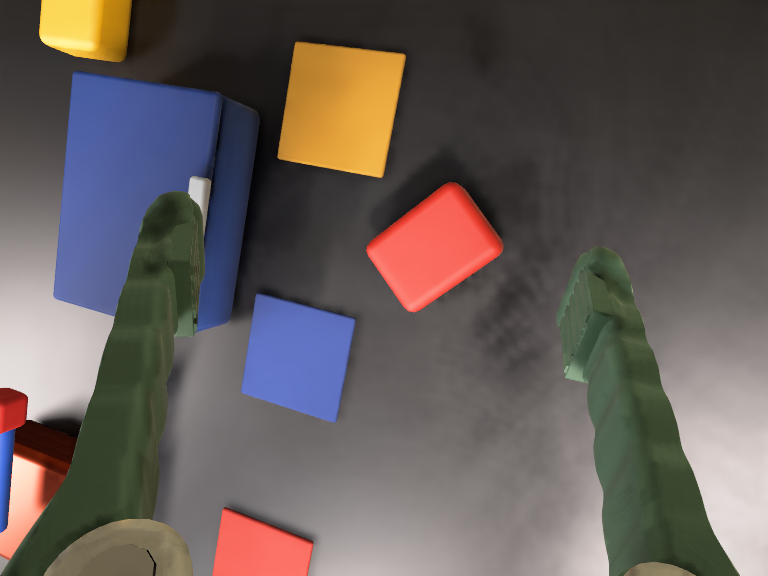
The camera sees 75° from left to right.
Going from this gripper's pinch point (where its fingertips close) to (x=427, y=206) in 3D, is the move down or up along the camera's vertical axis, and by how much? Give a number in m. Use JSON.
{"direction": "up", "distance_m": 0.045}

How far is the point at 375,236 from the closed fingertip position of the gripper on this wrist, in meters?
0.21

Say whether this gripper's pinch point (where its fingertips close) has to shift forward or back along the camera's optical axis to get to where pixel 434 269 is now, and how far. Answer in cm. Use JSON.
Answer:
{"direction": "forward", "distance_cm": 16.2}

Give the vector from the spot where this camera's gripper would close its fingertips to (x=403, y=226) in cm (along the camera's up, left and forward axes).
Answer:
(3.2, -1.1, 16.5)

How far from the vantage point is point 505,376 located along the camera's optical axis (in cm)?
37.2

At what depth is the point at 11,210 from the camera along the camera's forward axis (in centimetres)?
49.2

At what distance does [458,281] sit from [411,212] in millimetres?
56

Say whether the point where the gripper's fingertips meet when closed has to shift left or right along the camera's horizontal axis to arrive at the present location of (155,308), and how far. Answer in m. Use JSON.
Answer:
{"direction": "left", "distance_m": 0.055}

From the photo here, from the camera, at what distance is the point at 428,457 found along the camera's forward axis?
1.299 ft

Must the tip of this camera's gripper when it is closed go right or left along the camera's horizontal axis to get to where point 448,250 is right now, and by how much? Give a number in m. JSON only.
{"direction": "right", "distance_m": 0.041}

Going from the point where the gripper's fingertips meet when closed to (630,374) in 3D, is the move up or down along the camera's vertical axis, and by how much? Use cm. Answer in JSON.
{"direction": "down", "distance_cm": 3.1}

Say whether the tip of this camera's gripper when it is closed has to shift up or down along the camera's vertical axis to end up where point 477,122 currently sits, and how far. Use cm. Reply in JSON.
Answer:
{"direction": "up", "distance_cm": 10.8}

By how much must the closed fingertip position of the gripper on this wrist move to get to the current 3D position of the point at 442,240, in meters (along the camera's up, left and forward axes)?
(0.022, -0.037, 0.158)

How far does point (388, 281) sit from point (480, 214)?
0.253ft

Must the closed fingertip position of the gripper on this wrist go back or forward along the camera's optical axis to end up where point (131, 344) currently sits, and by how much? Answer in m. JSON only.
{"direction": "back", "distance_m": 0.072}

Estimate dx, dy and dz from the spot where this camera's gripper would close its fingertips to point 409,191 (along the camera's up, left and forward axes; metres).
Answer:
(0.063, -0.017, 0.202)

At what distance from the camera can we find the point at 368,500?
1.361ft

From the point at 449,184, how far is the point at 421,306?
84 millimetres

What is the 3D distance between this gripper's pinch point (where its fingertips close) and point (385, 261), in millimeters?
171

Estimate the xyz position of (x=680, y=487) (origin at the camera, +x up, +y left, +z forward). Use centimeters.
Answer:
(-3.7, -5.5, 9.3)
